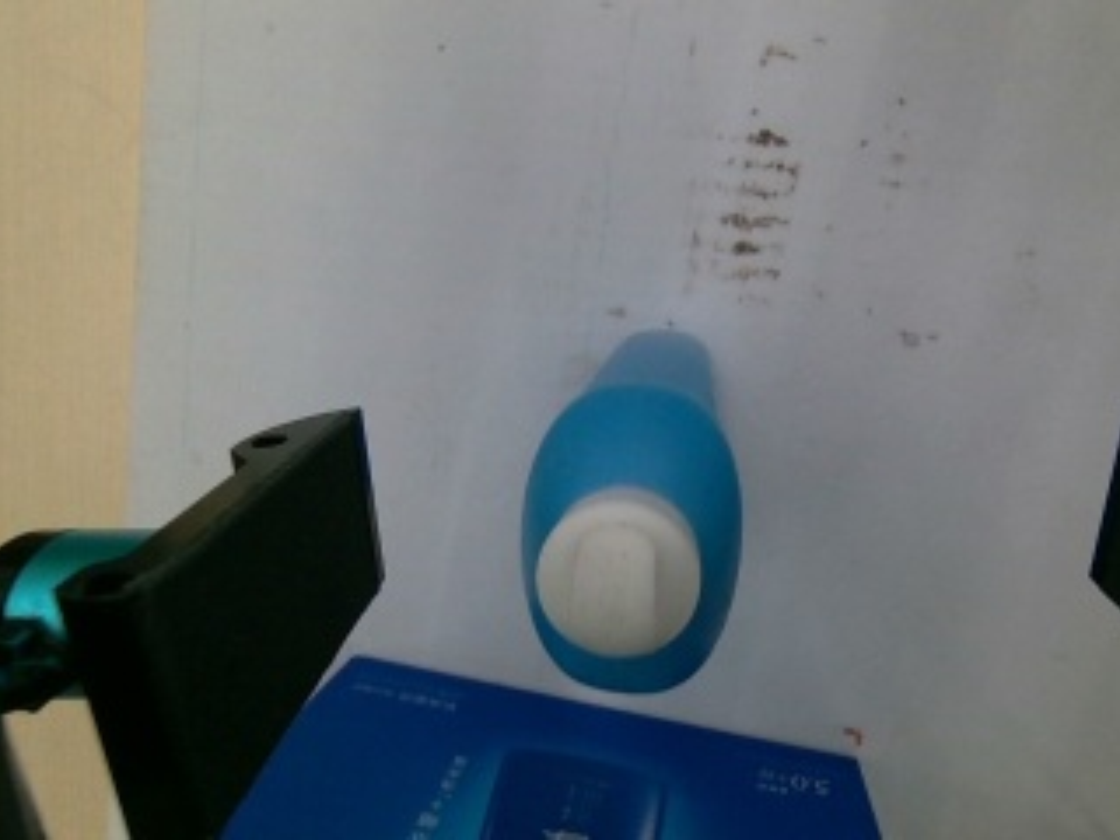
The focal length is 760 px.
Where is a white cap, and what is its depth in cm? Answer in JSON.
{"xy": [621, 554], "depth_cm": 14.0}
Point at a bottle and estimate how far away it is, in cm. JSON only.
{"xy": [635, 484], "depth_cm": 16.2}
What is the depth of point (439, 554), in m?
0.354
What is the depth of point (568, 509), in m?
0.158
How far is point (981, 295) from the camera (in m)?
0.323
